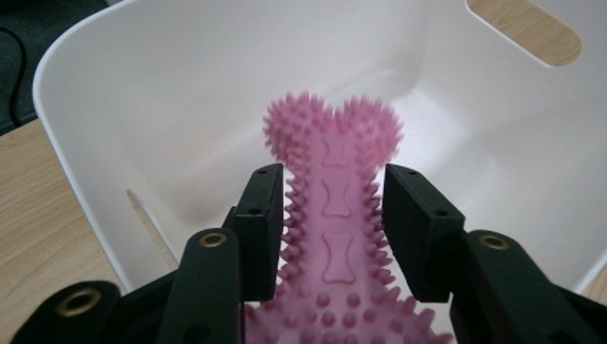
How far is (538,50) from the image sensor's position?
342mm

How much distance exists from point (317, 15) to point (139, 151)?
0.458 feet

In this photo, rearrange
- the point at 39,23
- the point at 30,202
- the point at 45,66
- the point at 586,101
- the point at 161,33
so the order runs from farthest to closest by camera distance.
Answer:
the point at 39,23, the point at 30,202, the point at 586,101, the point at 161,33, the point at 45,66

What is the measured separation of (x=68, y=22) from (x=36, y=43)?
140 millimetres

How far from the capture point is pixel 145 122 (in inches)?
6.66

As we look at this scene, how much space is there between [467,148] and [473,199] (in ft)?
0.158

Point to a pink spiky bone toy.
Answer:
[332,187]

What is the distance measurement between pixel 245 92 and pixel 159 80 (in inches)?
2.45

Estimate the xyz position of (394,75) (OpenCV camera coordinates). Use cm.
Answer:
(8.7, -9.1, 29.2)

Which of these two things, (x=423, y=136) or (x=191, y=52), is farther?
(x=423, y=136)

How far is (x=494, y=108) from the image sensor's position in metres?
0.244

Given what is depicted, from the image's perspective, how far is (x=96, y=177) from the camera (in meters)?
0.113

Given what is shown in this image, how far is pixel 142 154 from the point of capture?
177mm

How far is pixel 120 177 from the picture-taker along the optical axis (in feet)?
0.469

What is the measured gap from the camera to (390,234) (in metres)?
0.094

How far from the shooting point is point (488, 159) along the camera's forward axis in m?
0.263

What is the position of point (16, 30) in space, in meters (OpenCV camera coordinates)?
(-1.070, -0.527, 1.157)

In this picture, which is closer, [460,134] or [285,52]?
[285,52]
